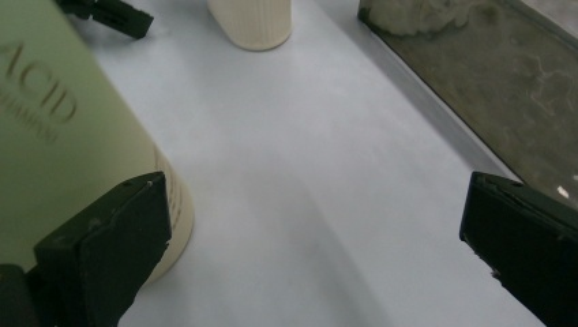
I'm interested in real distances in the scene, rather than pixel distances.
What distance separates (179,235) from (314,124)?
113 millimetres

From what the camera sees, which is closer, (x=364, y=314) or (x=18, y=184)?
(x=18, y=184)

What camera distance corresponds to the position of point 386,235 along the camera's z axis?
0.170 m

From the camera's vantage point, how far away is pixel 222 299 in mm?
156

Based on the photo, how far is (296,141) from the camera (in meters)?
0.203

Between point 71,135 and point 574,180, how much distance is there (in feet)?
0.733

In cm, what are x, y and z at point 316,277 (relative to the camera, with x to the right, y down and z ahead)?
(1.5, 6.2, 16.0)

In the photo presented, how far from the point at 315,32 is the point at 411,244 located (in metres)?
0.190

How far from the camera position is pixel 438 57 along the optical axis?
0.201 m

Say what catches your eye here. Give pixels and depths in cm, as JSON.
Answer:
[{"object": "tray", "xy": [477, 75], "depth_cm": 17.9}, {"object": "green bottle", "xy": [62, 128], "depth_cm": 8.5}]

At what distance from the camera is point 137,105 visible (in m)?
0.221

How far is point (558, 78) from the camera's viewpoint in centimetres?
14.0

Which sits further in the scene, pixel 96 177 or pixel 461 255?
pixel 461 255

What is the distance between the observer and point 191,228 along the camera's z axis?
0.562 feet

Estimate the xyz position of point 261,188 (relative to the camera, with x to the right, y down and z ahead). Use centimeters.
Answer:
(-1.7, 1.6, 18.6)

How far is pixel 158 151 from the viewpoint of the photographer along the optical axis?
0.429 ft

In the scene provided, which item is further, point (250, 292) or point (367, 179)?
point (367, 179)

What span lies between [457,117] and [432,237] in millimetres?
92
